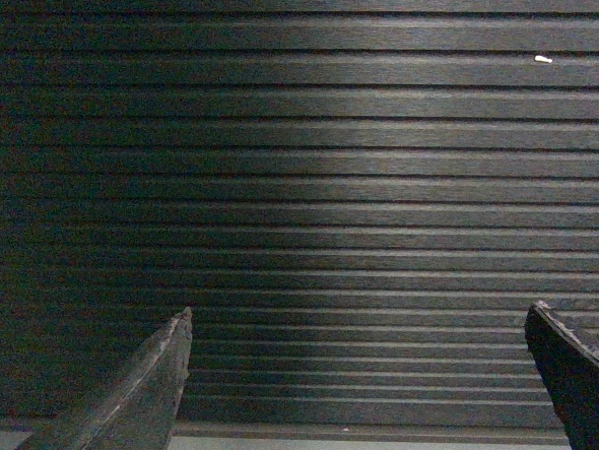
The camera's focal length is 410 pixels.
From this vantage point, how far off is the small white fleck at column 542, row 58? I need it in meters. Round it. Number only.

0.27

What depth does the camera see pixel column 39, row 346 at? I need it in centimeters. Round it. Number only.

43

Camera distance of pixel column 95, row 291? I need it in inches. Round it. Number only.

15

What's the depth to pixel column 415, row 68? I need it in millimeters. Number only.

274

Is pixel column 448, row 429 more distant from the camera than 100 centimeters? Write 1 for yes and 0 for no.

0

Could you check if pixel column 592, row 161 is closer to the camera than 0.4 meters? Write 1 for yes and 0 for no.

1

